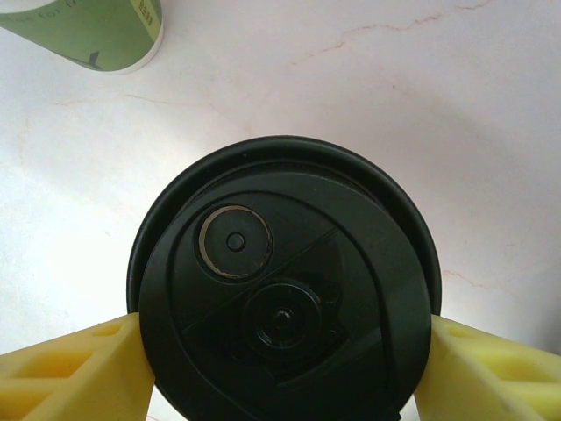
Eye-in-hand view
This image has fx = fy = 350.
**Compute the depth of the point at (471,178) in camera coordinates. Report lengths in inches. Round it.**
approx. 9 in

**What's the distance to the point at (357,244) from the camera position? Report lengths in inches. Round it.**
approx. 3 in

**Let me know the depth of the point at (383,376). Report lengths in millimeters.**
approx. 82 mm

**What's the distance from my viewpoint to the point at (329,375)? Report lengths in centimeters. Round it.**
approx. 8 cm

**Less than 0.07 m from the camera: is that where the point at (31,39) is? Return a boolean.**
false

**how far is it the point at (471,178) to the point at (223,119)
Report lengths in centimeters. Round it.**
approx. 17 cm

